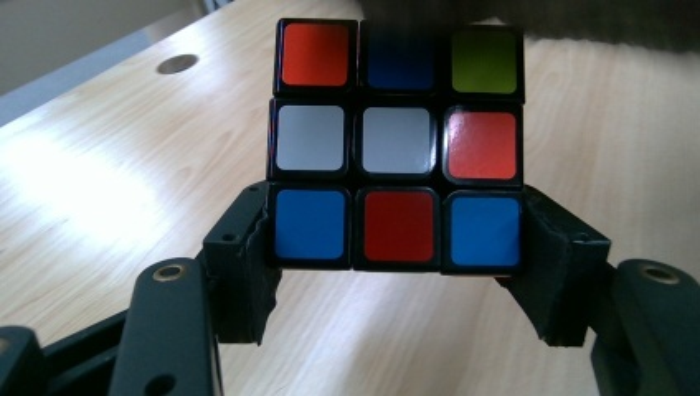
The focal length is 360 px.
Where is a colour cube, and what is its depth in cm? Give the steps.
Pixel: (395, 142)
Edges: (269, 142), (521, 151)
Size in the image = sqrt((521 - 269)^2 + (151 - 142)^2) = 252 px
Real size: about 6.0 cm
Distance from the camera = focal length * real size / size in the image = 360 * 6.0 / 252 = 8.6 cm
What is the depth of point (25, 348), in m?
0.053
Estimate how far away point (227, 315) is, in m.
0.076
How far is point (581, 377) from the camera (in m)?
0.152
